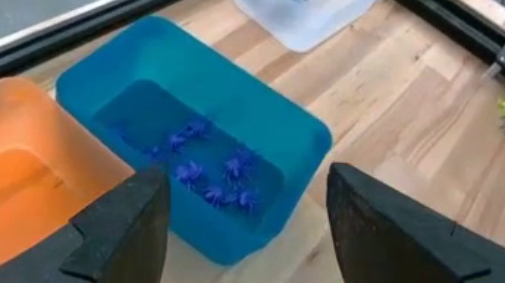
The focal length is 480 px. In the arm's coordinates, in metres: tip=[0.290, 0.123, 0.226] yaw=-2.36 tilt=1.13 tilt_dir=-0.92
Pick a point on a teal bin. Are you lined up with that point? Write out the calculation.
Teal bin: pixel (169, 103)
Where the gripper would land, going straight down: below the picture
Error right in the picture ~ 0.010 m
Error up in the picture ~ 0.238 m
Picture right, in the arm's axes = (cos(yaw), sin(yaw)) = (cos(-2.36), sin(-2.36)) = (-0.710, -0.704)
Picture up, in the arm's axes = (-sin(yaw), cos(yaw)) = (0.704, -0.710)
Move = error right * picture right + error up * picture up = 0.010 * (-0.710, -0.704) + 0.238 * (0.704, -0.710) = (0.160, -0.176) m
Goal = tip + move = (0.290, 0.123) + (0.160, -0.176) = (0.450, -0.053) m
Length of the move = sqrt(0.160**2 + (-0.176)**2) = 0.238 m
Lined up (within 0.02 m)? 0.238 >= 0.02, so no
